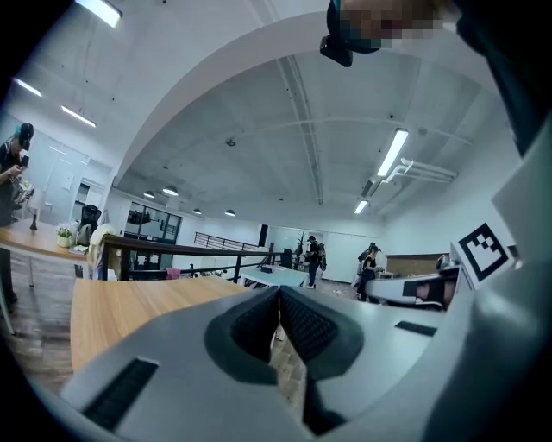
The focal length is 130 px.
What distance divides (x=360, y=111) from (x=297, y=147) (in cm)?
151.9

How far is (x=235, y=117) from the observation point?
2186mm

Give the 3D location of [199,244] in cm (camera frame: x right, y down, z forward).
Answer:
(-413.3, 125.5, 647.9)

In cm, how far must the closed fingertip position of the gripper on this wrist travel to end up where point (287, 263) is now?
317.5

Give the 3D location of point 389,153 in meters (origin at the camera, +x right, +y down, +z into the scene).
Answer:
(1.813, -1.093, 1.532)

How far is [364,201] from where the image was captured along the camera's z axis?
3443 mm

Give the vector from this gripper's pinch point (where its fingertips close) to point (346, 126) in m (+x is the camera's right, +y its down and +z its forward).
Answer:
(1.296, -1.810, 1.793)

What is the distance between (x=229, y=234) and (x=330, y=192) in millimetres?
4959

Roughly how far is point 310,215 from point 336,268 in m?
2.50

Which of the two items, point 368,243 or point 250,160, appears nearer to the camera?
point 250,160

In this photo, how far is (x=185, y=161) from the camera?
12.373 ft

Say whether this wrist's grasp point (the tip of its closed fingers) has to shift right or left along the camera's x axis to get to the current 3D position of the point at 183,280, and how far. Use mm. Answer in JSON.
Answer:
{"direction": "left", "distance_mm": 749}

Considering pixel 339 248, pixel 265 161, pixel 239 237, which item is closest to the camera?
pixel 265 161

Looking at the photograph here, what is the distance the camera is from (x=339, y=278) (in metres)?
4.75

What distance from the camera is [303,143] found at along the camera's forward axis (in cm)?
260.9

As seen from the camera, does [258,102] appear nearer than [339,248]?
Yes

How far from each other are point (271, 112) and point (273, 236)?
5.02m

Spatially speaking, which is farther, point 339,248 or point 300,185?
point 339,248

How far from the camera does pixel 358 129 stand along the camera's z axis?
1.88 metres

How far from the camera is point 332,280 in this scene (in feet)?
15.80

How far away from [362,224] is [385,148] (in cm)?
359.4

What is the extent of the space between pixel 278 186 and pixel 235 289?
421.0 centimetres

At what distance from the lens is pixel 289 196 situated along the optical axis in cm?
545.7

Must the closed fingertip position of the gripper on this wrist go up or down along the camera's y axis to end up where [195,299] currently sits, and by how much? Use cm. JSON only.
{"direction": "down", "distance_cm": 43.0}

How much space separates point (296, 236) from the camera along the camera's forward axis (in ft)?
19.37

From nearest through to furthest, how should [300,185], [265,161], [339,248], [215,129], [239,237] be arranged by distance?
1. [215,129]
2. [265,161]
3. [300,185]
4. [339,248]
5. [239,237]

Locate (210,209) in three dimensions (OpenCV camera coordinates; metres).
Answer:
(-3.741, -0.716, 6.980)
